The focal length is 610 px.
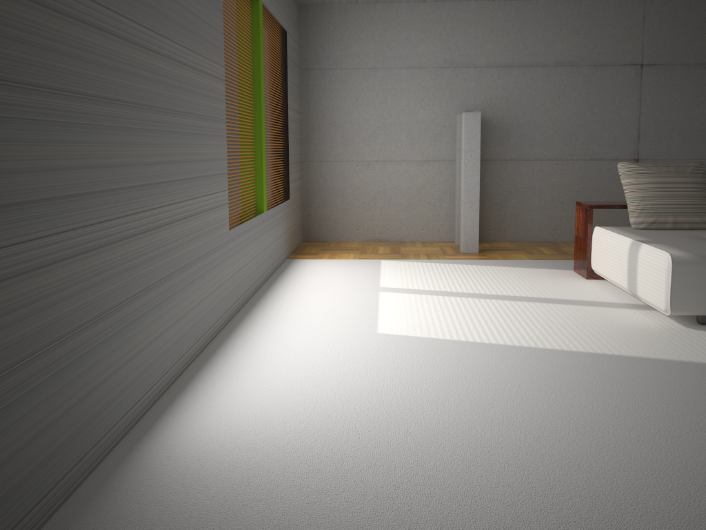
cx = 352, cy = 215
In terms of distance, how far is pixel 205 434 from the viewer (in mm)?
2697

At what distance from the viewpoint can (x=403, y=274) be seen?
20.1 ft

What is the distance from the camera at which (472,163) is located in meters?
7.19

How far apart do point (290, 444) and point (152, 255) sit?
3.71ft

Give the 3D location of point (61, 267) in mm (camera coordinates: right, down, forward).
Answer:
(-1030, 181, 2156)

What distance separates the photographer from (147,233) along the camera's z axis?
9.60ft

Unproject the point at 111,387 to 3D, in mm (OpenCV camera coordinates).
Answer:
(-1009, 714, 2544)

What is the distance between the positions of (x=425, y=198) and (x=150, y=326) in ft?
18.5

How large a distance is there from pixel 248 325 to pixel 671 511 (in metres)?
2.93

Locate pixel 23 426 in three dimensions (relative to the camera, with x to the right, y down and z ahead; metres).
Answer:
(-1.04, 0.67, 1.93)

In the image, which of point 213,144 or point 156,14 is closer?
point 156,14

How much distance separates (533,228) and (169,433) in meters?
6.40

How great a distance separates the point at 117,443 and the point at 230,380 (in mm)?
799

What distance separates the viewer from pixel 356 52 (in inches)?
317

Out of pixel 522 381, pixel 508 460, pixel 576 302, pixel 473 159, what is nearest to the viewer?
pixel 508 460

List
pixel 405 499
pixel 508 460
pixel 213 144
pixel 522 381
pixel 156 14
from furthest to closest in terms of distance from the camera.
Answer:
pixel 213 144
pixel 522 381
pixel 156 14
pixel 508 460
pixel 405 499

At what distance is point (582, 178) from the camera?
26.5 feet

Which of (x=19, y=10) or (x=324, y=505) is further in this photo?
(x=324, y=505)

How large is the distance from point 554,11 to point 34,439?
7.68 metres

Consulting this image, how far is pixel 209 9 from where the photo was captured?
3.96 metres

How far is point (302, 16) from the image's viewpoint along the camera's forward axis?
8.04m

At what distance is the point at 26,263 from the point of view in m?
1.95

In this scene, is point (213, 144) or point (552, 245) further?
point (552, 245)
